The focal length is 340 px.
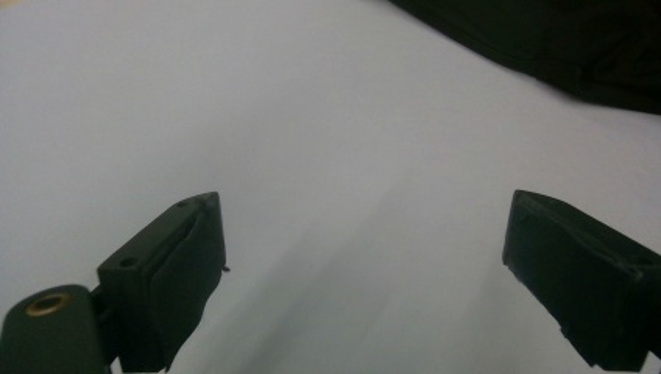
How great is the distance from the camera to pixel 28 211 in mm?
143

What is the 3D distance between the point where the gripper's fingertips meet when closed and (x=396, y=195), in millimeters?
49

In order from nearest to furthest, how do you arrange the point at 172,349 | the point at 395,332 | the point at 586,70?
the point at 172,349
the point at 395,332
the point at 586,70

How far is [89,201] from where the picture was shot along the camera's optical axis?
14.7 cm

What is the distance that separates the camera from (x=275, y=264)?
136mm

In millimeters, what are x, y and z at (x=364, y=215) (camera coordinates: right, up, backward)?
(16, -13, -150)

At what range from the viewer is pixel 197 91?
18.8 cm

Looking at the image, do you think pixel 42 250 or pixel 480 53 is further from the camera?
pixel 480 53

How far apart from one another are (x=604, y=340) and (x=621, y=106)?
0.196m

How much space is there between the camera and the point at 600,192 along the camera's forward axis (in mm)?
164

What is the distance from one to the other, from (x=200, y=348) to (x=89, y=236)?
0.223 feet

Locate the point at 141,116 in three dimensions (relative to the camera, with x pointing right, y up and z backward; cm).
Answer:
(-9.8, 3.7, -17.6)

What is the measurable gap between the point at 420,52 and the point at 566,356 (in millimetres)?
179

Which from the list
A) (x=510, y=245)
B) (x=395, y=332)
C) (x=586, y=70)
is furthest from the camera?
(x=586, y=70)

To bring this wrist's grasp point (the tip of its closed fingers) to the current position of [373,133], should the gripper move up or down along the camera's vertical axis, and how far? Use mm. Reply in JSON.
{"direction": "up", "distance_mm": 34}

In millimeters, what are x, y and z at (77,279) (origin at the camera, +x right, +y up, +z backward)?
(-97, -36, -129)

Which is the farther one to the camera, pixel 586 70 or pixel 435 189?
pixel 586 70

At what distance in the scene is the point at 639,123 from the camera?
19.2 cm

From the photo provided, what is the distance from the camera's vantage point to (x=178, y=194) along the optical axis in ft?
0.497

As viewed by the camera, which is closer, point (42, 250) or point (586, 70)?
point (42, 250)

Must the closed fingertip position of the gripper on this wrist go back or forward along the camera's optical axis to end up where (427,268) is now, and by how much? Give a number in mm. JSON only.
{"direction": "forward", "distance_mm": 26}

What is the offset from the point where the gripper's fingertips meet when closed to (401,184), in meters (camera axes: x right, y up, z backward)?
(0.024, 0.007, -0.048)

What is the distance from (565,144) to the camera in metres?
0.180

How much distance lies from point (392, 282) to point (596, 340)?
7.3 centimetres

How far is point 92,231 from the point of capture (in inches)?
5.50

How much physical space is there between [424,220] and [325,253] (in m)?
0.047

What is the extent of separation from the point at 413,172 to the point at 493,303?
6.6 cm
